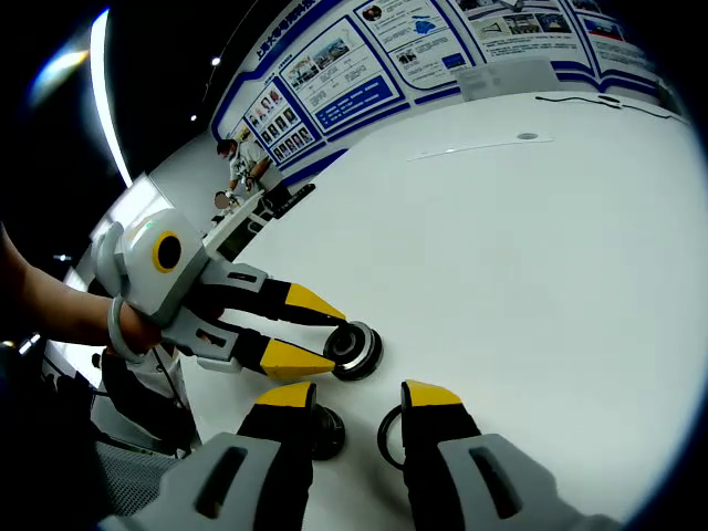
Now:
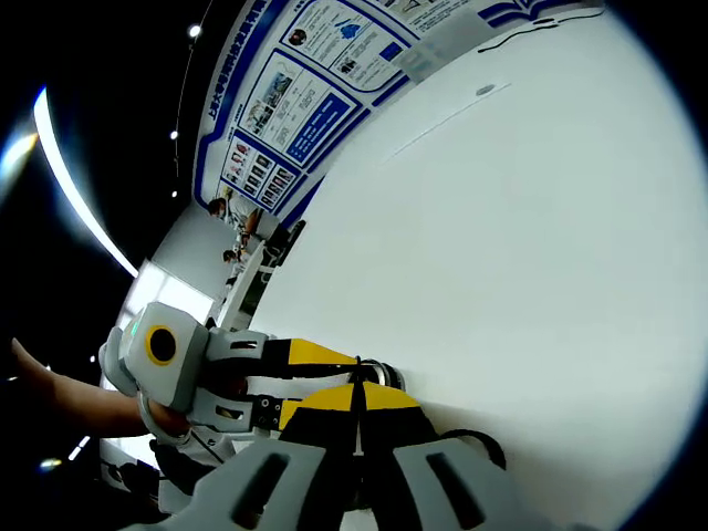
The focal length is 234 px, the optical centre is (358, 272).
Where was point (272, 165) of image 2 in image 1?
[297, 122]
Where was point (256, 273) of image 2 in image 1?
[244, 219]
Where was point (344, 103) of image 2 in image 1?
[388, 90]
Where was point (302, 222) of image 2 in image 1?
[312, 185]
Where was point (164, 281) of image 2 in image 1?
[154, 199]
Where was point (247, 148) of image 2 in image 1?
[279, 98]
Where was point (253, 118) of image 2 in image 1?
[297, 72]
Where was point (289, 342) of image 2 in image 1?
[288, 285]
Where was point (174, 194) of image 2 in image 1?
[193, 117]
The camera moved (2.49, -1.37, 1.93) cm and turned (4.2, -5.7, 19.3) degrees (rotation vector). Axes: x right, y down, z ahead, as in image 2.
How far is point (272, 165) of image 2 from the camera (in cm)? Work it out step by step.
Same point in image 1: (297, 122)
Lens distortion: too large to triangulate
Depth by eye: about 272.3 cm
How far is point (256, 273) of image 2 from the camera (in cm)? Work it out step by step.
Same point in image 1: (244, 219)
Lens distortion: too large to triangulate
Depth by eye: about 207.7 cm
